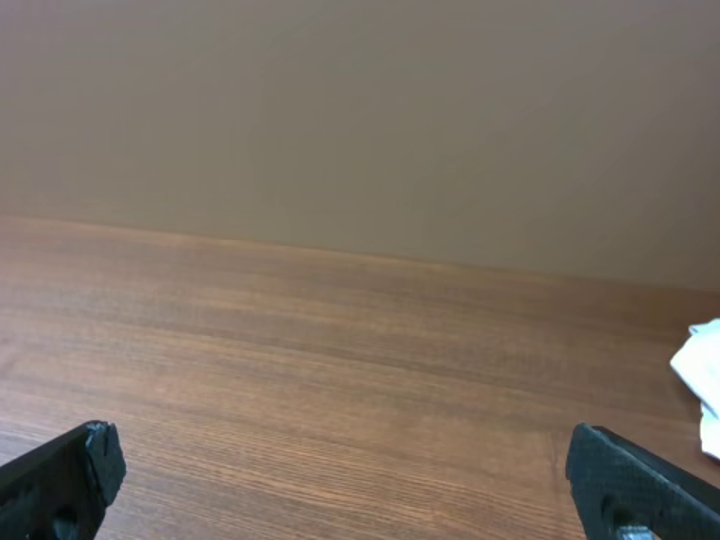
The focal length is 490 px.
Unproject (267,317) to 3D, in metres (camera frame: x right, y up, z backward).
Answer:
(-0.094, -0.048, -0.494)

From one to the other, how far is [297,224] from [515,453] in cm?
40.1

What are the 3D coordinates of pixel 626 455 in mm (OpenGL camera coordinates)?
(43, -30, -80)

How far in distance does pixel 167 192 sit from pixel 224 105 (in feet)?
0.504

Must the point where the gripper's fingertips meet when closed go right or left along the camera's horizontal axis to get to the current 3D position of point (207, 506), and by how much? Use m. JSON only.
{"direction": "left", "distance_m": 0.090}

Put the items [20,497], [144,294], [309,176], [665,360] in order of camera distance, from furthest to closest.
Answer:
[309,176], [144,294], [665,360], [20,497]

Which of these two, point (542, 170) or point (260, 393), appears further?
point (542, 170)

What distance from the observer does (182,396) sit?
38.1 cm

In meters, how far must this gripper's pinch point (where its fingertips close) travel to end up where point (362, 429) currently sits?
0.277

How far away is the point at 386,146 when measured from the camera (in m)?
0.574

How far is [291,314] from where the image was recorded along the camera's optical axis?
49.9cm

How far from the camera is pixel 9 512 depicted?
0.210ft

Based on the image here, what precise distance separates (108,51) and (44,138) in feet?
0.562

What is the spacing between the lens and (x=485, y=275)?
602mm

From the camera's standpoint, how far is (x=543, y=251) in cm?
59.8

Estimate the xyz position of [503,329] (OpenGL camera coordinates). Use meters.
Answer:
(0.143, -0.059, -0.493)

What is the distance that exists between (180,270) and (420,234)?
29.8 cm

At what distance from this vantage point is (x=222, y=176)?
2.070 ft

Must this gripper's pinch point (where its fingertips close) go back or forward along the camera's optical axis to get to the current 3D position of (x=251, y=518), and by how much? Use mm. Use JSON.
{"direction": "forward", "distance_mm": 193}

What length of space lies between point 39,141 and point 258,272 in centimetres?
38.1

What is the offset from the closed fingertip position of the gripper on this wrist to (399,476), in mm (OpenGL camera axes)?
(29, -102, -227)

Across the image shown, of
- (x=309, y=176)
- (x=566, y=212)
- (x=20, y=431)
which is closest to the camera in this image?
(x=20, y=431)

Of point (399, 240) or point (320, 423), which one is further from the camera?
point (399, 240)

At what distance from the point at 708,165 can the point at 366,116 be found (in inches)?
14.58

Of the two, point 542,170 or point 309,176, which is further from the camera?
point 309,176

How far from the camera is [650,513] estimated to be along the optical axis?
74 millimetres

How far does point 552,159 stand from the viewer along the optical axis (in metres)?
0.548
